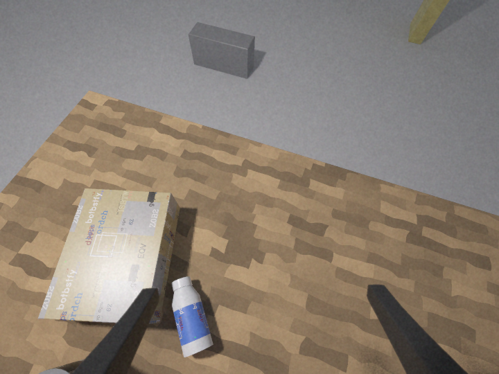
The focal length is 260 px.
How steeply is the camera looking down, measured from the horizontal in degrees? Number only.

64

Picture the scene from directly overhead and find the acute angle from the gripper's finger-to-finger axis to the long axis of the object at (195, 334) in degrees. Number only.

70

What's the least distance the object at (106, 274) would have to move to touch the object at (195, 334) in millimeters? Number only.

14

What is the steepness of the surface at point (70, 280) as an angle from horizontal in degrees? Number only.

0

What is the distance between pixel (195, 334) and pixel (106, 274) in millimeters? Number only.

154

